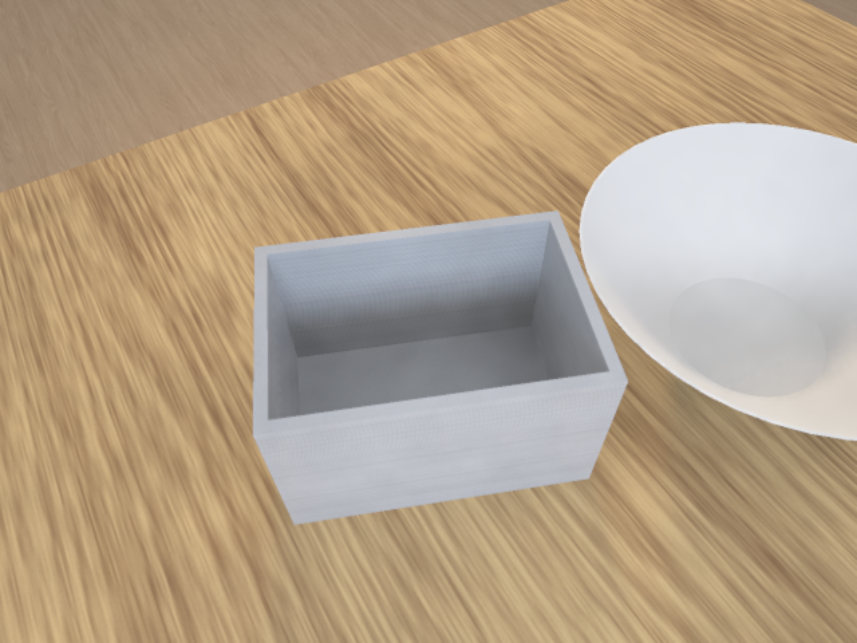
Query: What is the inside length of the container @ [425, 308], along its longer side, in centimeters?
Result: 10.6
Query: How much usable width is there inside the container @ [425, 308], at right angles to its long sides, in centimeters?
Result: 6.9
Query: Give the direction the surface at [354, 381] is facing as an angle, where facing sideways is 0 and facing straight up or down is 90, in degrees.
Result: 90
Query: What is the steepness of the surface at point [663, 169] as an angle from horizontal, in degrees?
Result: 50
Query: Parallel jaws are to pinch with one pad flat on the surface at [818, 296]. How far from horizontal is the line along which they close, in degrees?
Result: 45
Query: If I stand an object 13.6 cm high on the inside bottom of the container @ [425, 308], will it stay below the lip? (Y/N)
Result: N
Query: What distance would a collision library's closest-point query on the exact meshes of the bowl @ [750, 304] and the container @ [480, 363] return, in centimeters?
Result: 0.6
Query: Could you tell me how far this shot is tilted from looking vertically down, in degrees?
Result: 38
